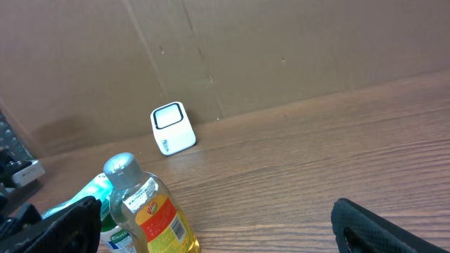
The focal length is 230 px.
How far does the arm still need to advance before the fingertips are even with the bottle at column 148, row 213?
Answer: 9.8 centimetres
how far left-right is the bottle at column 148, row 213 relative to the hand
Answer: 7.6 centimetres left
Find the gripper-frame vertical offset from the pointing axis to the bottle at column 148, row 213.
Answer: 10.4 centimetres down
